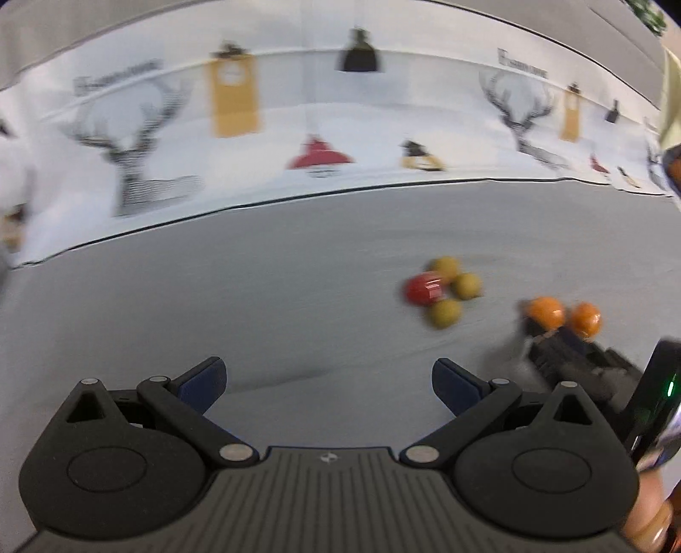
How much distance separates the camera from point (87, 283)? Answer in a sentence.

It's about 26.9 centimetres away.

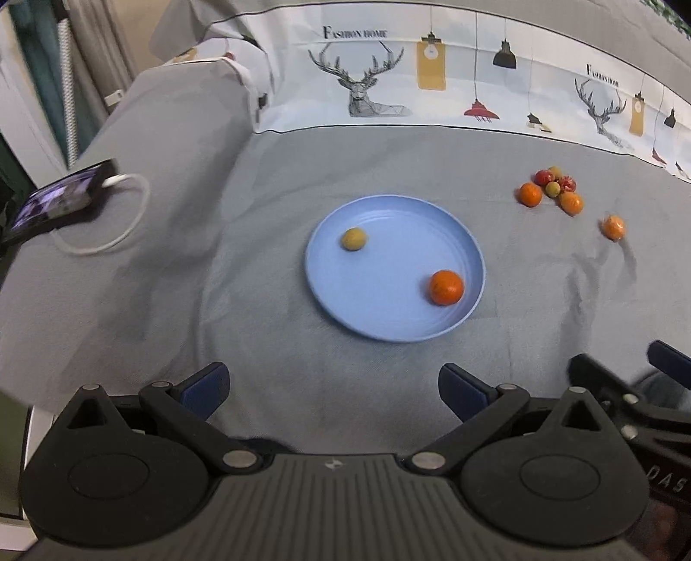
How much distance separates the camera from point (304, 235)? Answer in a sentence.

It's about 38.9 centimetres away.

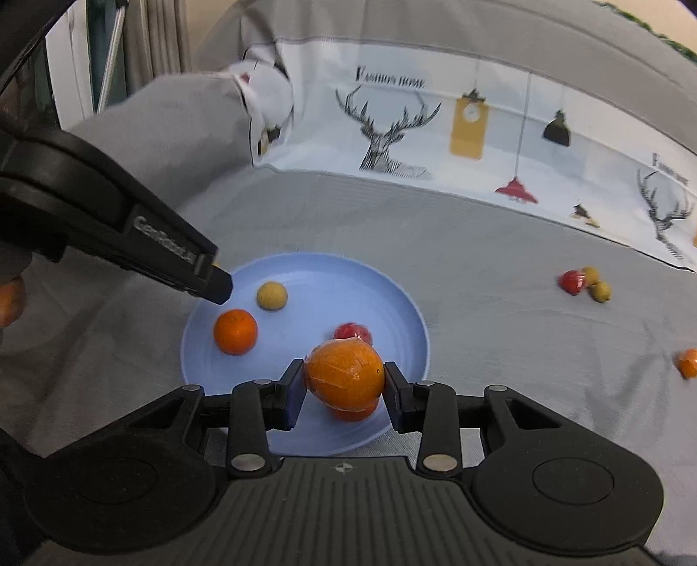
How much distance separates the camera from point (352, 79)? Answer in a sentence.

It's about 50.8 centimetres away.

